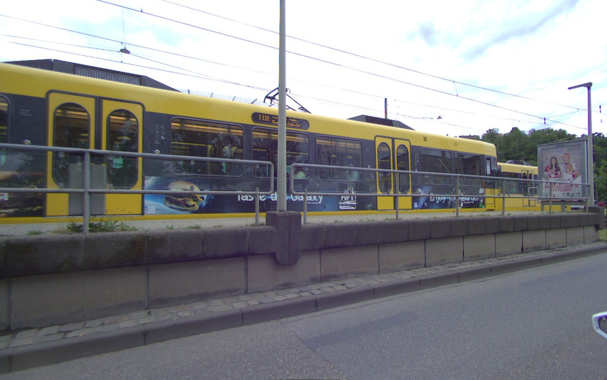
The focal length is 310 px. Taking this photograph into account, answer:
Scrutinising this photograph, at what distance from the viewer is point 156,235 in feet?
11.7

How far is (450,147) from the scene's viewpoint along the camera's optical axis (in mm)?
10588

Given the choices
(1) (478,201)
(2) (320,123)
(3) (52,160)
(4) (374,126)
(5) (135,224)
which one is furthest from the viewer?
(1) (478,201)

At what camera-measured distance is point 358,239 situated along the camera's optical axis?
505 cm

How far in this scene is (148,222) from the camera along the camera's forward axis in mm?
4957

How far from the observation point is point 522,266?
6.73 metres

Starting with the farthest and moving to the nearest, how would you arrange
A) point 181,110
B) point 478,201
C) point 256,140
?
point 478,201 > point 256,140 > point 181,110

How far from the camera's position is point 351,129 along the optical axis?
8.36 metres

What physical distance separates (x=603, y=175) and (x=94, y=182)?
3696 inches

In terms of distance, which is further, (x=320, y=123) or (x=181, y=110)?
(x=320, y=123)

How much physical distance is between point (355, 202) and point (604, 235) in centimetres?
930

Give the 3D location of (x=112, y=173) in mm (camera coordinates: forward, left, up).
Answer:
(3580, 2229, 208)

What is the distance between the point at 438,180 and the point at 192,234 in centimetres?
889

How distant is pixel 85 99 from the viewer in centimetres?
543

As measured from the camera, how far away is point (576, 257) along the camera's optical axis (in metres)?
7.83

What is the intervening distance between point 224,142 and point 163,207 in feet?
11.7

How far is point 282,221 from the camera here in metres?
4.38

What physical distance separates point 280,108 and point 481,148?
963cm

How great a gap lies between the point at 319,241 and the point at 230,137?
17.9 ft

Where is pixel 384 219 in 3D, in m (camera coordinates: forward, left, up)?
(5.51, -1.40, -0.46)

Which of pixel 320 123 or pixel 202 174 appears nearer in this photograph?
pixel 202 174

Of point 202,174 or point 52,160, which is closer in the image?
point 52,160

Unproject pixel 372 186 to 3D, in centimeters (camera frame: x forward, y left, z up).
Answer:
(870, -187, 17)
